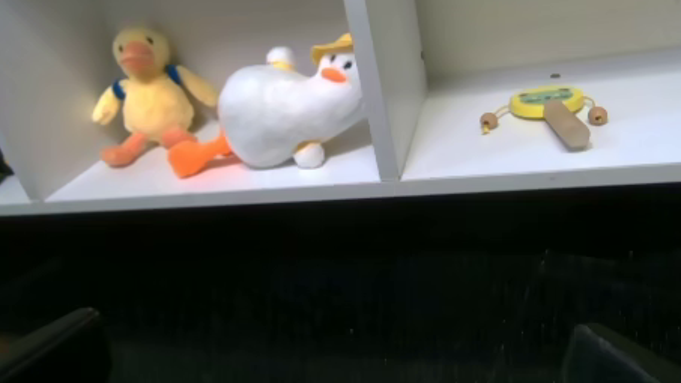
Operator: Is the separation between the white duck plush at (287, 108) and the tool tip below 0.1 metres?
Robot: No
Operator: Is the separation between the rattle at (550, 104) and the tool tip below 0.7 metres?
Robot: Yes
